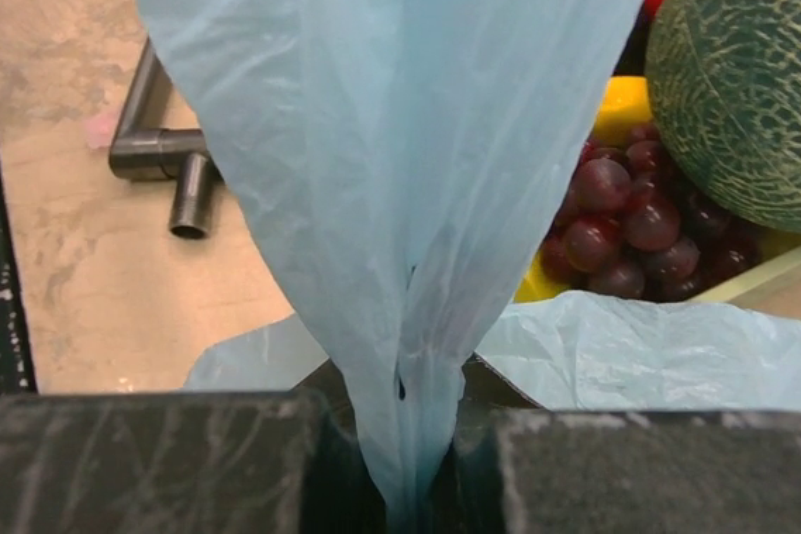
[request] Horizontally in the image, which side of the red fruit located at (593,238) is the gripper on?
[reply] Left.
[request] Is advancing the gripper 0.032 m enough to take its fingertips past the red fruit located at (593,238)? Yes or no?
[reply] No.
